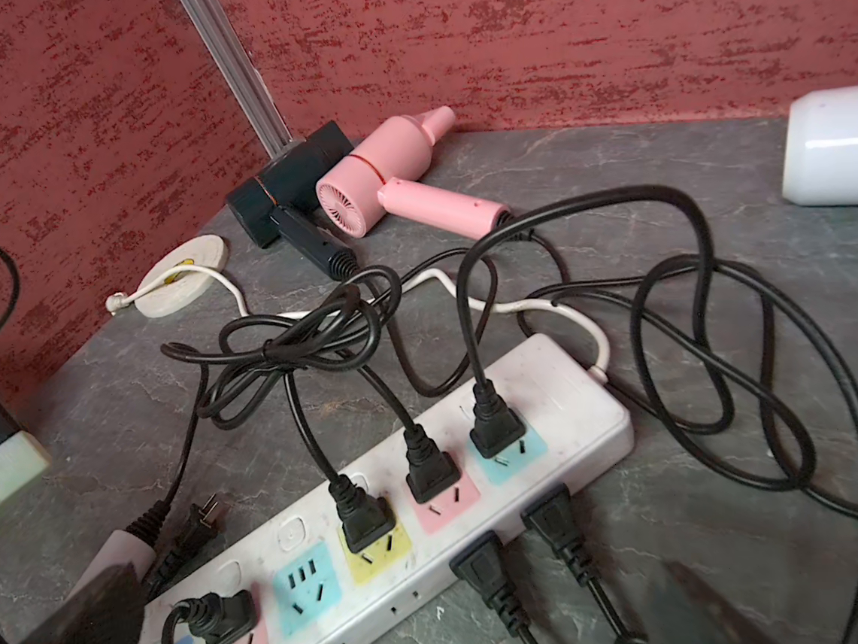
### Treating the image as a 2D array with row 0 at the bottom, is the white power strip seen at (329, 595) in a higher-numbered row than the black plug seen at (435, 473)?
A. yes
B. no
B.

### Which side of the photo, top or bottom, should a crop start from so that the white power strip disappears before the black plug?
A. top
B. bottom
B.

